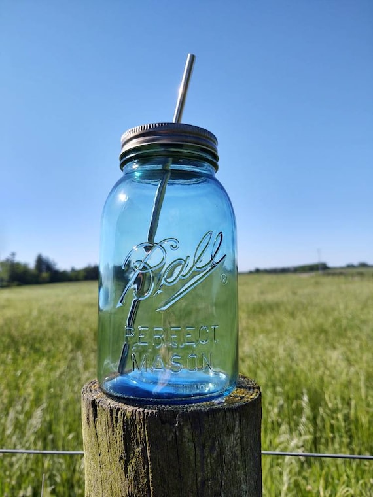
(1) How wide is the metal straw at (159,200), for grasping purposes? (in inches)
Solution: 0.3
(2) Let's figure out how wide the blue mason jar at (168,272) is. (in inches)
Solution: 4.7
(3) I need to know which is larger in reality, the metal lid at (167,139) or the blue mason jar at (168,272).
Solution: blue mason jar
